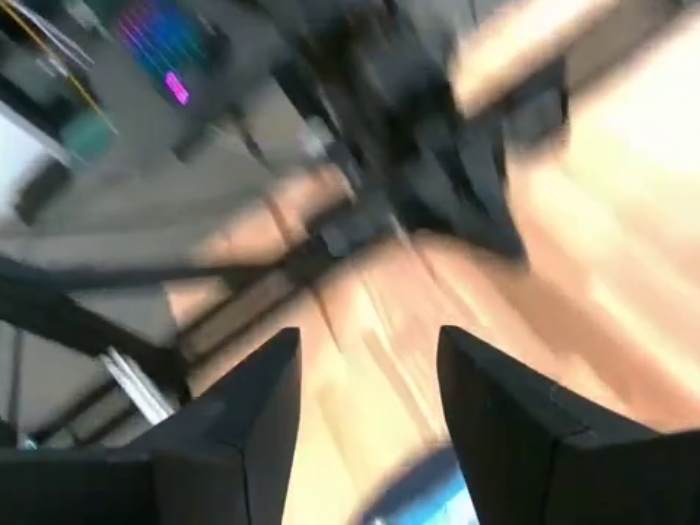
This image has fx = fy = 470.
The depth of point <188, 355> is 55.5cm.
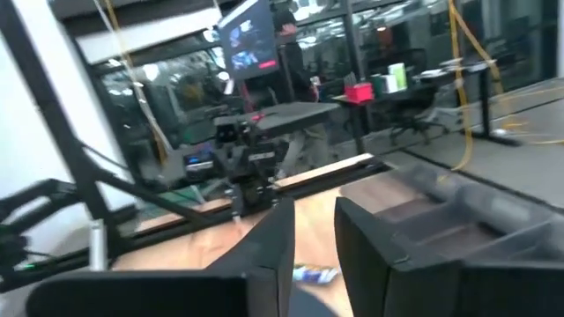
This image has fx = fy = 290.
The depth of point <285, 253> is 7.5cm.
